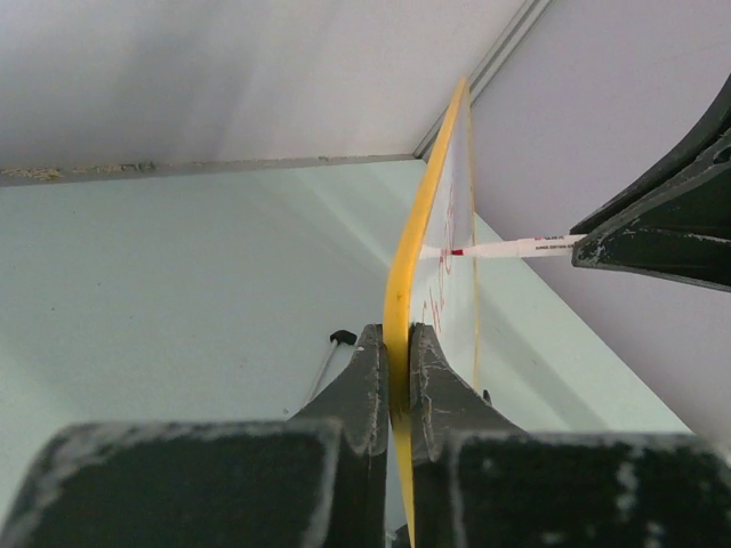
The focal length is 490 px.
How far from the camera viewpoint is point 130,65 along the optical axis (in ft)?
1.35

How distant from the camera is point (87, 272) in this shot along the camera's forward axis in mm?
369

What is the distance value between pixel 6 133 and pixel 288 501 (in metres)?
0.46

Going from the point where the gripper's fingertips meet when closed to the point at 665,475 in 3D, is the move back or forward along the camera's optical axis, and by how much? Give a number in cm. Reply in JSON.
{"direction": "back", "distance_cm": 11.8}

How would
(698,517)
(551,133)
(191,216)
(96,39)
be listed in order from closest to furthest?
(698,517)
(96,39)
(191,216)
(551,133)

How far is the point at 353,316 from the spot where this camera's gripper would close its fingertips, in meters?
0.34

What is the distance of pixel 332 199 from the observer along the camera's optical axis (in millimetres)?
628

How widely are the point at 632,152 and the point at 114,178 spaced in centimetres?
70.8

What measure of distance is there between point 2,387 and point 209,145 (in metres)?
0.33

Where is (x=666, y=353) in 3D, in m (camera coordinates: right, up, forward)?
(0.506, -0.134, 0.779)

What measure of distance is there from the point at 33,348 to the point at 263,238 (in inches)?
8.97

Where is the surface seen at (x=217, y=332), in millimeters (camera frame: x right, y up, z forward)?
(-112, -45, 389)

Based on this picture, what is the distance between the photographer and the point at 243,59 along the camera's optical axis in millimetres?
484

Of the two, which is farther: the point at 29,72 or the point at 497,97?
the point at 497,97

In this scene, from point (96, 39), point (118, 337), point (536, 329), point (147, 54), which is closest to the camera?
point (118, 337)

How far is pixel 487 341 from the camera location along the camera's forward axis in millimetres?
589

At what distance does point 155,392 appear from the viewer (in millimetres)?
331

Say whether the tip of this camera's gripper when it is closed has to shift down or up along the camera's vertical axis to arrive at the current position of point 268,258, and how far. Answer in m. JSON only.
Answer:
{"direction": "up", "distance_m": 0.034}

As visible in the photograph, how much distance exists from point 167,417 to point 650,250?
29.9 centimetres

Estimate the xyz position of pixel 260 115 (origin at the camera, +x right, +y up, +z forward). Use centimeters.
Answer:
(-11.5, 17.7, 56.0)

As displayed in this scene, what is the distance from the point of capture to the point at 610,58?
72.3cm

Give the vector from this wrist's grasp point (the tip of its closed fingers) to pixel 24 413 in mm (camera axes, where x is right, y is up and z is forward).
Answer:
(-197, -57, 135)

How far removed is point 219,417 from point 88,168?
0.885 feet

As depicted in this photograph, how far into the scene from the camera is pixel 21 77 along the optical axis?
14.36 inches

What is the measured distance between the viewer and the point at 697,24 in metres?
0.65

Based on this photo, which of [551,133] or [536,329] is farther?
[551,133]

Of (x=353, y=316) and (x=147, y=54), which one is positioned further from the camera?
(x=353, y=316)
